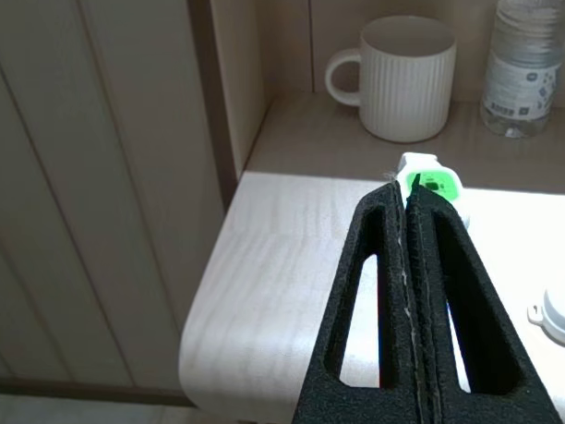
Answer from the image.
Q: Determine the distance from the pale worktop at <276, 293> to the ribbed white mug at <401, 89>. A rough figure will do. Tell me briefly.
A: Best guess: 228 millimeters.
Q: Tell me the distance from the viewpoint to the ribbed white mug at <401, 89>. A rough figure will do. Answer in a sentence.
A: The camera is 547 millimeters from the ribbed white mug at <401, 89>.
Q: Check whether the distance from the camera to the pale worktop at <276, 293> exceeds 600 millimeters.
A: no
Q: Estimate depth: the surface at <511, 197>. A rough figure will do. Answer in a sentence.
A: I'd estimate 513 millimeters.
Q: How far apart are the surface at <174, 304> and the surface at <241, 255> in real space, point to point? A rough figure will do. Answer in a sentence.
A: I'd say 483 millimeters.
Q: Tell me the distance between the camera and the surface at <73, 423>. A rough figure will do. Answer in a sentence.
A: It's roughly 1178 millimeters from the lens.
Q: What's the z-distance of the surface at <174, 304> from the camera? A rough figure will do. Tell me briefly.
A: 940 millimeters or so.
Q: Please tell me the depth of the surface at <367, 52> as seen from the camera. A rough figure will do. Answer in a sentence.
A: The surface at <367, 52> sits about 542 millimeters away.
